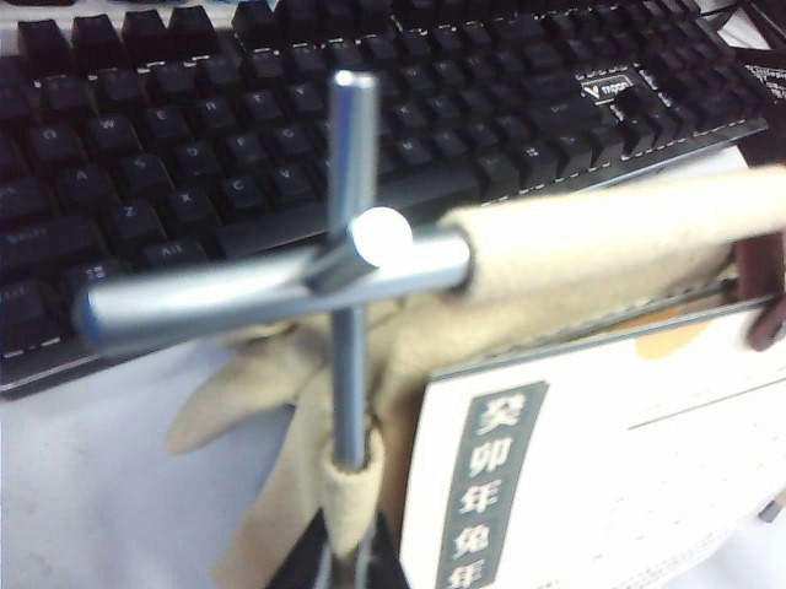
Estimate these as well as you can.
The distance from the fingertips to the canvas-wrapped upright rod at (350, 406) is 0.03 m.
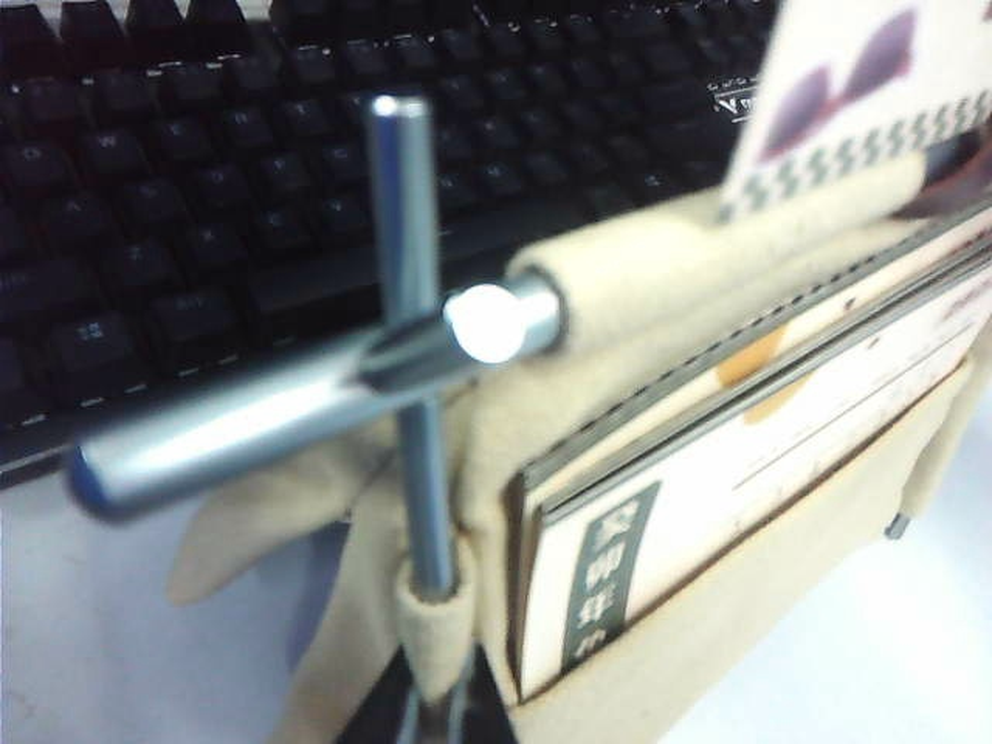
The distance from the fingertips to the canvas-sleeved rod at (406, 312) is 0.05 m.
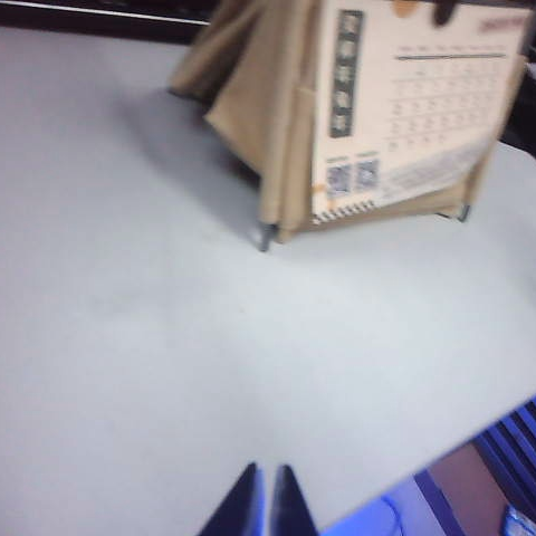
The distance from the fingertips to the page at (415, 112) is 0.24 m.
